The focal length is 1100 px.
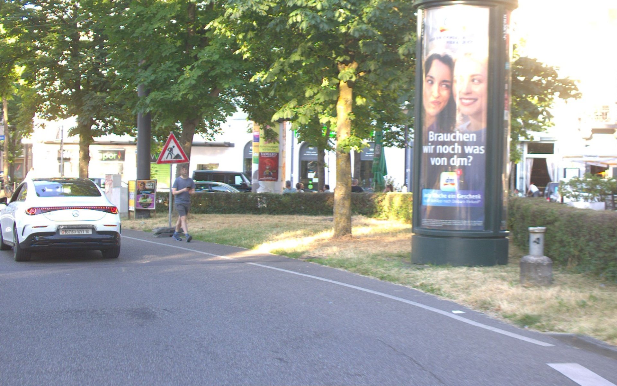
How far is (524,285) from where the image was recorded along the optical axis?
1394cm

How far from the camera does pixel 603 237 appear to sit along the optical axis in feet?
47.8

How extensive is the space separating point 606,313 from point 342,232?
14.2 metres

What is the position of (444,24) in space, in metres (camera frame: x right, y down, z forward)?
(2.13, -2.52, 16.96)

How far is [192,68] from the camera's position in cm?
3051

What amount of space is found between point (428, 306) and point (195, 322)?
283cm

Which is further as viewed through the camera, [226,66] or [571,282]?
[226,66]

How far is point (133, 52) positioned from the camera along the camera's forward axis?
103 ft

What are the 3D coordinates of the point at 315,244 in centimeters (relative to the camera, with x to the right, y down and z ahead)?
(17, 109, 2174)

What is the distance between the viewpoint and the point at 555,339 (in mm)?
10203

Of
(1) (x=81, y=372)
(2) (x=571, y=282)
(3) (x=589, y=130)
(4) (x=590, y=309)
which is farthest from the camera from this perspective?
(3) (x=589, y=130)

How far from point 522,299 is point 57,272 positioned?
8.14 m

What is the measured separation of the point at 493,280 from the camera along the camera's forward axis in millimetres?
14350

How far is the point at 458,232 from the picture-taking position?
55.1ft

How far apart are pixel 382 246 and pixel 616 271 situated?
283 inches

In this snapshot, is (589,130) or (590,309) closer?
(590,309)

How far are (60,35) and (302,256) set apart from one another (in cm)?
2042

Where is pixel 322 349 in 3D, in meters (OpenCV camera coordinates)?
(0.15, 1.40, 9.72)

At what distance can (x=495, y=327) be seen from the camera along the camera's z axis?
11.1 m

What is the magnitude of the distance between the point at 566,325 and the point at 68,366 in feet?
15.9

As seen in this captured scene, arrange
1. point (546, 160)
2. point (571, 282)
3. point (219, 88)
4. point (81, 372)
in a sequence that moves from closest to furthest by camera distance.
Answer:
point (81, 372) < point (571, 282) < point (219, 88) < point (546, 160)

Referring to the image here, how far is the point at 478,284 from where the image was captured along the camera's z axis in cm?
1396

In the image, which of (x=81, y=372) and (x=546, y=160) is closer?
(x=81, y=372)
